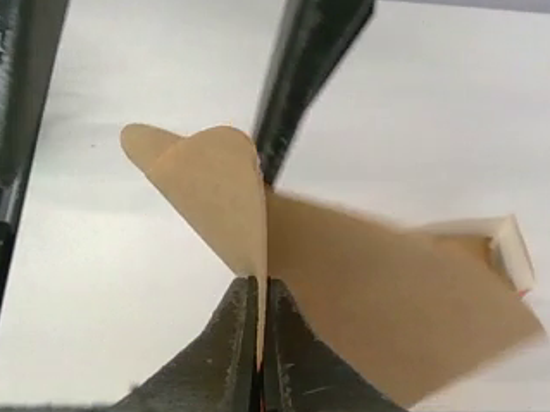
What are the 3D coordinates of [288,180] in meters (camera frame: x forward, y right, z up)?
(0.609, 0.012, 0.023)

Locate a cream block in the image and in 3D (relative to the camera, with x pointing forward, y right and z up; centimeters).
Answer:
(502, 252), at (45.0, 15.1, -3.1)

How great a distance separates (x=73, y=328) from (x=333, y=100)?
1.086ft

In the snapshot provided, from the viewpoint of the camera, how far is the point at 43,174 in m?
0.584

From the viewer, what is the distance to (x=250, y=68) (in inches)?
26.94

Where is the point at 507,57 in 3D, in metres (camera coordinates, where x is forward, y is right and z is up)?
(0.737, 0.253, 0.161)

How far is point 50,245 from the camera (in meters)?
0.545

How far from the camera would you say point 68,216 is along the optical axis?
0.562 m

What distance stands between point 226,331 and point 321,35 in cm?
6.2

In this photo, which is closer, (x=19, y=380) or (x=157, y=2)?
(x=19, y=380)

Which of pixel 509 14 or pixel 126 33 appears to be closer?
pixel 126 33

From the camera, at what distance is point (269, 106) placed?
0.458 feet

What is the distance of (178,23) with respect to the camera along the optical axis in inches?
27.94

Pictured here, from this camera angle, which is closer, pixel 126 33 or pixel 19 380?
pixel 19 380

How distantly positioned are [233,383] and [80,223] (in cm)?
49.9

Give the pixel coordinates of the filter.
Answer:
(395,292)

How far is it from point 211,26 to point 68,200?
0.840ft

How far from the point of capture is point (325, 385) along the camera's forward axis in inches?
3.39

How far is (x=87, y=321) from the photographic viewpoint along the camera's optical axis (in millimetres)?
512
